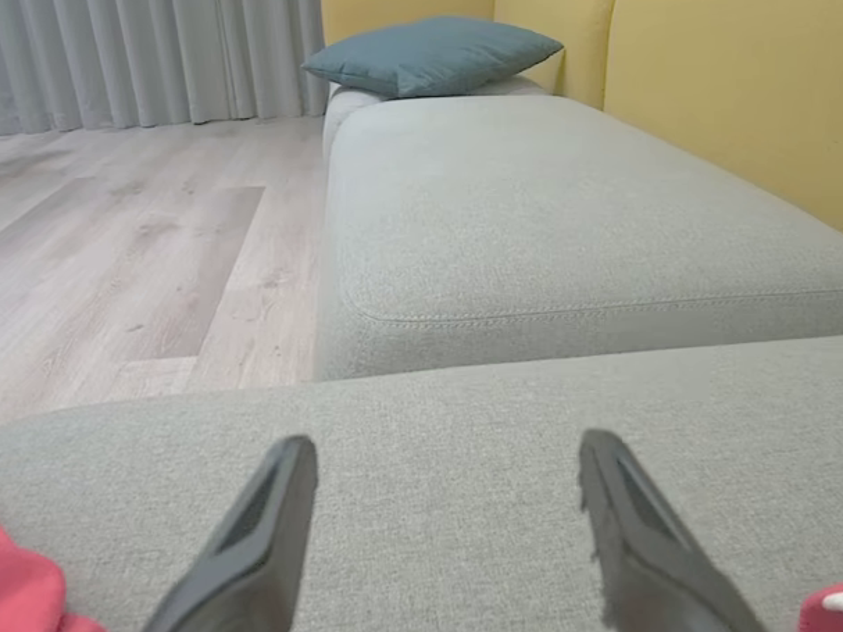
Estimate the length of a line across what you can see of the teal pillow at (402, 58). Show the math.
Actual span ≈ 64.5 cm
Edge pixels: (304, 66), (561, 47)
Span in the image = √((561 - 304)² + (66 - 47)²) = 258 px
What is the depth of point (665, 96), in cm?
119.7
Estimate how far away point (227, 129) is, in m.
3.18
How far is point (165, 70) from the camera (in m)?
3.26
